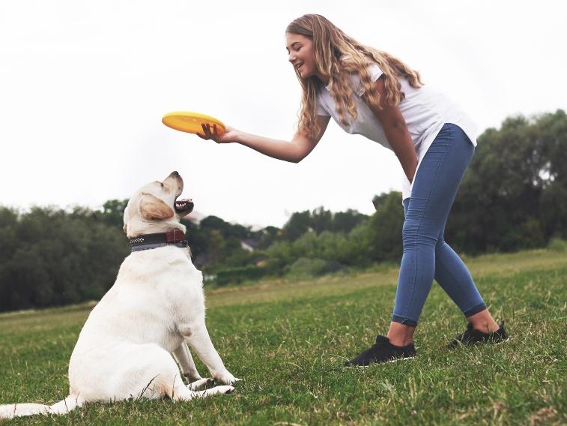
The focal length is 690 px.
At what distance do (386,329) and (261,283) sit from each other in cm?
3286

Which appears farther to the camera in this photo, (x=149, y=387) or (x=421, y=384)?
(x=149, y=387)

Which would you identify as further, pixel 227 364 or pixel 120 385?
pixel 227 364

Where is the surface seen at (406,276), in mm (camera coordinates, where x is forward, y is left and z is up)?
(4734, -854, -440)

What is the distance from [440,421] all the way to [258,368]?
279 centimetres

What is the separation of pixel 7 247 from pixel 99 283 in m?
7.32

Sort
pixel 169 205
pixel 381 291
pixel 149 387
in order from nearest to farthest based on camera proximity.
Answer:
pixel 149 387
pixel 169 205
pixel 381 291

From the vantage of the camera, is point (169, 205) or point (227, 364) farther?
point (227, 364)

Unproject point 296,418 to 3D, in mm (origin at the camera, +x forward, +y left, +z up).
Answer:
(3229, -61, -968)

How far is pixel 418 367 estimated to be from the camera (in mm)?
4180

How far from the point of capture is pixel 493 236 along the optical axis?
5557 centimetres

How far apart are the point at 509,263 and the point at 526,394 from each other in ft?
79.3

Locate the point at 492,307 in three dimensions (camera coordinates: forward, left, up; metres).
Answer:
(8.12, -2.51, -1.13)

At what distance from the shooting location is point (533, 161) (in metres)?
53.8

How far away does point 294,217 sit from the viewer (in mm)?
44924

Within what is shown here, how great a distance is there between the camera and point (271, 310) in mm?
13172

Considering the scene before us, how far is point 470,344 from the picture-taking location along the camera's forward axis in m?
4.92

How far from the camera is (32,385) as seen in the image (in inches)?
258

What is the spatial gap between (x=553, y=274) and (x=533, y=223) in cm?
4192

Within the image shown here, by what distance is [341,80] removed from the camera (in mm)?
4551

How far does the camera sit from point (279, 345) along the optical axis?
699 centimetres

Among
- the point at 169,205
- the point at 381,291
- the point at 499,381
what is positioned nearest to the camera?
the point at 499,381

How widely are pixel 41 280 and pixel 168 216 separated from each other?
163ft
